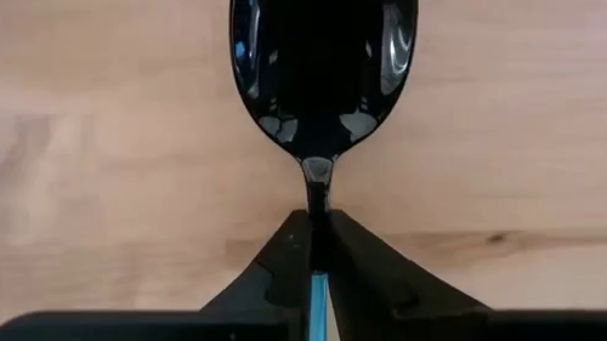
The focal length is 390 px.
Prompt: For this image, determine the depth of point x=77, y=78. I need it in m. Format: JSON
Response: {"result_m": 0.132}

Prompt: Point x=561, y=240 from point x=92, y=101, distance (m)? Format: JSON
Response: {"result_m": 0.163}

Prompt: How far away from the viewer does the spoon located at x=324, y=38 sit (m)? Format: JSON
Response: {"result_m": 0.100}

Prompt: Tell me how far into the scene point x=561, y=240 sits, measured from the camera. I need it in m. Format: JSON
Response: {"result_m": 0.131}

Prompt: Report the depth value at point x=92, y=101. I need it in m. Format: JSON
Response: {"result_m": 0.133}

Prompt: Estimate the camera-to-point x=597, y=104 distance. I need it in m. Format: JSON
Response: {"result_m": 0.123}

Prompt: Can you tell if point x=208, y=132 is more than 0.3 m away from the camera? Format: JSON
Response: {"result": false}

